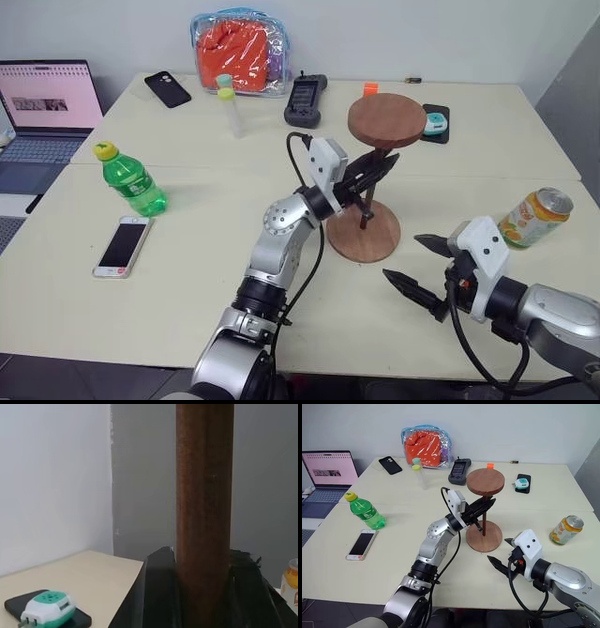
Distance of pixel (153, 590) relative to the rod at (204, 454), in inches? 1.2 inches
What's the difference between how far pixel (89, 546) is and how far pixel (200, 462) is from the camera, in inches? 31.2 inches
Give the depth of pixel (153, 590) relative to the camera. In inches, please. 2.7 inches
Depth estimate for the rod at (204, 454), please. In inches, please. 2.7 inches
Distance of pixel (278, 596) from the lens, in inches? 2.6 inches
